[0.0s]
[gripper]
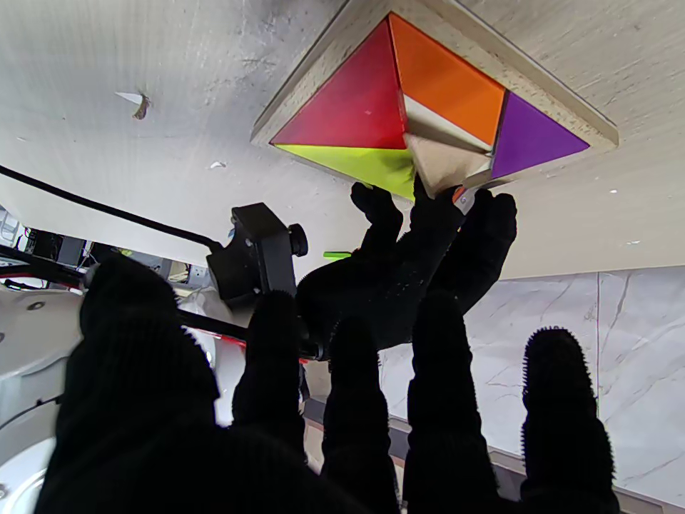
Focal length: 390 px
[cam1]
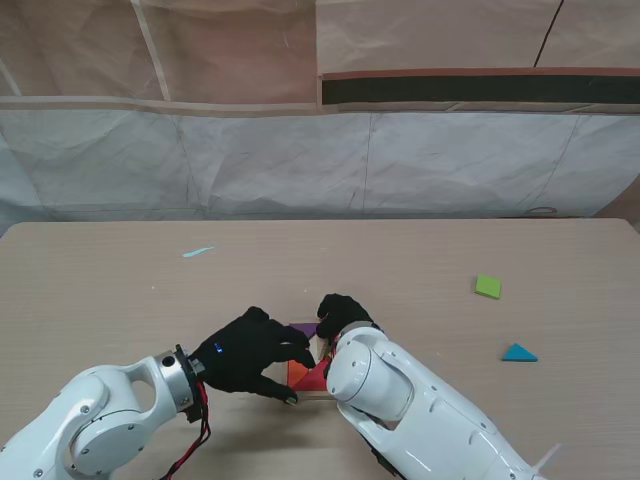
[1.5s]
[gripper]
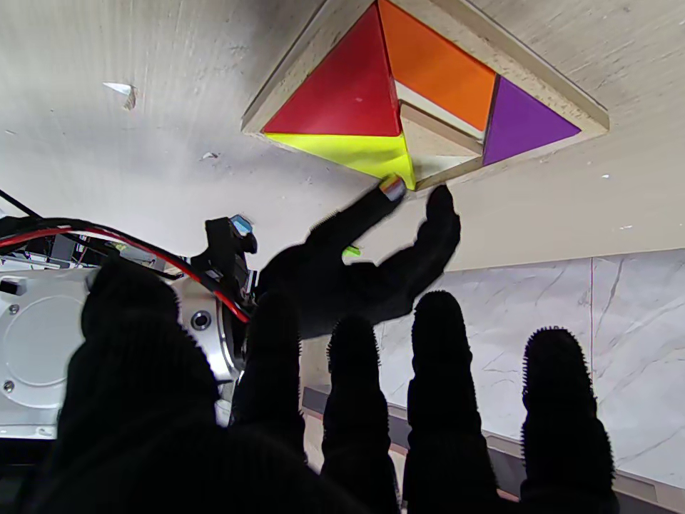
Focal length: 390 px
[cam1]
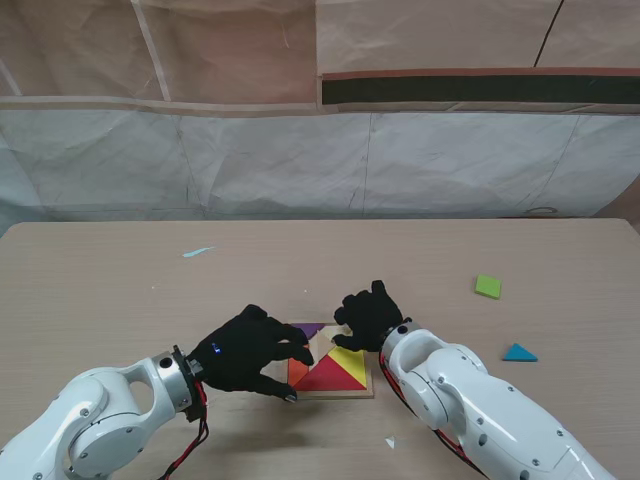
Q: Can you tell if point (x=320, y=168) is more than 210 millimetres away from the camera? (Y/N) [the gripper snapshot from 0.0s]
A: Y
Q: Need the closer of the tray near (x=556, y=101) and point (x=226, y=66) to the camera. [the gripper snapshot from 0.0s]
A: It's the tray near (x=556, y=101).
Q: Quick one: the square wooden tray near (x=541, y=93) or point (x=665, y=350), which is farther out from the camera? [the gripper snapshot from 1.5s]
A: Point (x=665, y=350) is more distant.
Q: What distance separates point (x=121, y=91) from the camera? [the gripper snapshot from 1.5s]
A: It's about 265 millimetres away.
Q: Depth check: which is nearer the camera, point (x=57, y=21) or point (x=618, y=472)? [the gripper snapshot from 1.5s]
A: Point (x=57, y=21) is in front.
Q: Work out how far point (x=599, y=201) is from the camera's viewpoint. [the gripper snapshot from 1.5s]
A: Roughly 324 millimetres from the viewpoint.
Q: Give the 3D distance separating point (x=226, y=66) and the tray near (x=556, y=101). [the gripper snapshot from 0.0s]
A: Roughly 171 millimetres.
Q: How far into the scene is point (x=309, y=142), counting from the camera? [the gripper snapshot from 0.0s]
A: The camera is 258 millimetres from point (x=309, y=142).
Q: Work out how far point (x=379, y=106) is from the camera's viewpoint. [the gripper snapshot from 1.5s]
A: The camera is 215 millimetres from point (x=379, y=106).
